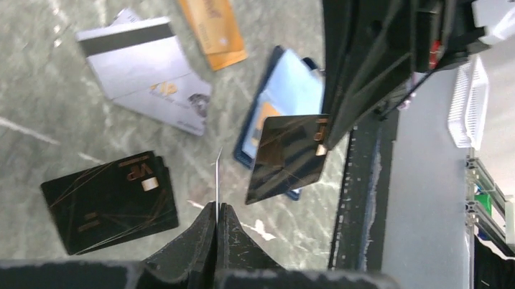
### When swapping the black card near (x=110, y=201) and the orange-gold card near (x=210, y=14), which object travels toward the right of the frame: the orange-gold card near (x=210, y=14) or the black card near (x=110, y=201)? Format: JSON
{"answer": "the black card"}

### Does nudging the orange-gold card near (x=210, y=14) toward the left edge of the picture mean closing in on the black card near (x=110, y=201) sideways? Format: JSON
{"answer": "yes"}

